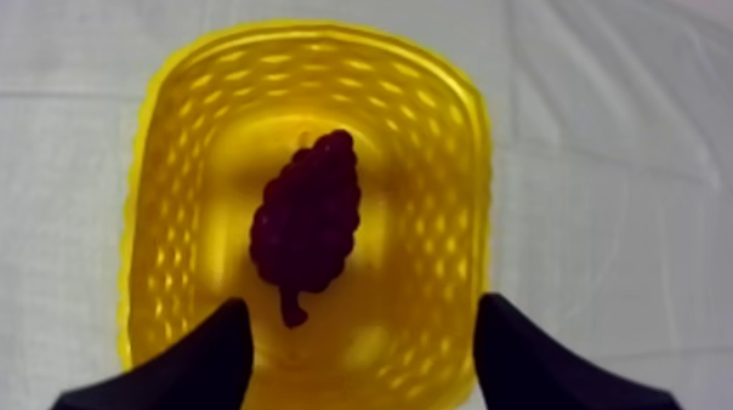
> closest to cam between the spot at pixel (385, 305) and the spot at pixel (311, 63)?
The spot at pixel (311, 63), by the look of it.
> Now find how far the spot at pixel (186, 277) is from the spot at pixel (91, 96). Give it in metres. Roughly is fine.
Close to 0.17m.
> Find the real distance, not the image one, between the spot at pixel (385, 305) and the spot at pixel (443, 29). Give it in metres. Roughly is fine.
Approximately 0.22m.
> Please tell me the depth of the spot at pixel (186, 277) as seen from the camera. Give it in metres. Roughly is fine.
About 0.25m.
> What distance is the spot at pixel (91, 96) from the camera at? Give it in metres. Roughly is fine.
Roughly 0.31m from the viewpoint.
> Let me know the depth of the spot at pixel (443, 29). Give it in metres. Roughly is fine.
About 0.36m from the camera.
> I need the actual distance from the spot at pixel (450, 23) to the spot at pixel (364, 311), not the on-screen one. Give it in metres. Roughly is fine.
They're about 0.23m apart.
